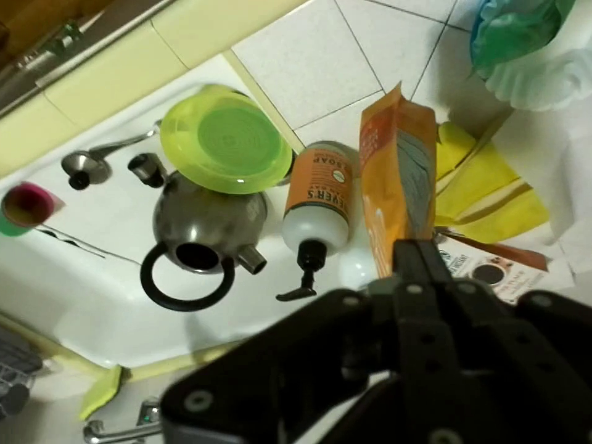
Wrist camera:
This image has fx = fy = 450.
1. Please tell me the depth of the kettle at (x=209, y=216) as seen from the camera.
Approx. 716 millimetres
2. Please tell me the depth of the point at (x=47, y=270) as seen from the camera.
Approx. 982 millimetres
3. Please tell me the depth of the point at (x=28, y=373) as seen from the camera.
Approx. 987 millimetres
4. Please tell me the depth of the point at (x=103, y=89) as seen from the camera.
Approx. 478 millimetres
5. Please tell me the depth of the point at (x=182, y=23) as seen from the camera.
Approx. 416 millimetres
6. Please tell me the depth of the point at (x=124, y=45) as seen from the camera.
Approx. 441 millimetres
